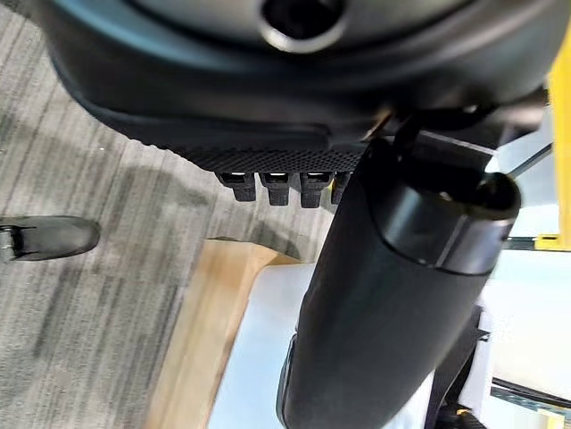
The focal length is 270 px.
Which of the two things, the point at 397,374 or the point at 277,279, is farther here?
the point at 277,279

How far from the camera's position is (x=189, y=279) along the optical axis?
1.886 ft

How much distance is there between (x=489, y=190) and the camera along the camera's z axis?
6.8 centimetres

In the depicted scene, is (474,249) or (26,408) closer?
(474,249)

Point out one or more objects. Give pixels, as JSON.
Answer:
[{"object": "wooden board", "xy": [206, 332]}]

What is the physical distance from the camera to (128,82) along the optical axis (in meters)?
0.049

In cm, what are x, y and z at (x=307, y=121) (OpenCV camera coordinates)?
(0.2, -2.2, 5.7)

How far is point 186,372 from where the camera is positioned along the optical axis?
550 millimetres

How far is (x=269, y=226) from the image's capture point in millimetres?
722

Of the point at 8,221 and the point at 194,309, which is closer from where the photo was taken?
the point at 8,221

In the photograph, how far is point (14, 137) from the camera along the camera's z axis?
424mm

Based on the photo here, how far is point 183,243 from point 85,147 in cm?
24.2

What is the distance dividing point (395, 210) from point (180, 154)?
2.88 inches

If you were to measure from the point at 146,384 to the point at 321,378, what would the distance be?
1.946 ft

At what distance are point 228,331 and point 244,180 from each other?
16.98 inches

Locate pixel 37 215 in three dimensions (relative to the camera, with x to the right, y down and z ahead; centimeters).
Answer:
(-42.9, -2.1, 44.1)

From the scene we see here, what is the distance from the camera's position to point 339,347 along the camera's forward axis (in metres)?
0.086

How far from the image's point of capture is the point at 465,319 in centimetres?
7.8
